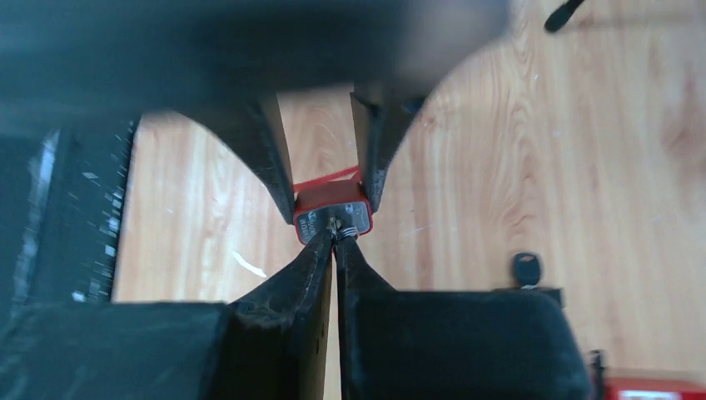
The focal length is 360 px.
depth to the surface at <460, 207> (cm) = 33.6
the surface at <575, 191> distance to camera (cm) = 34.8
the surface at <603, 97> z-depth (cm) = 37.4
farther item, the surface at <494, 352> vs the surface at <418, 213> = surface at <418, 213>
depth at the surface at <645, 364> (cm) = 31.7
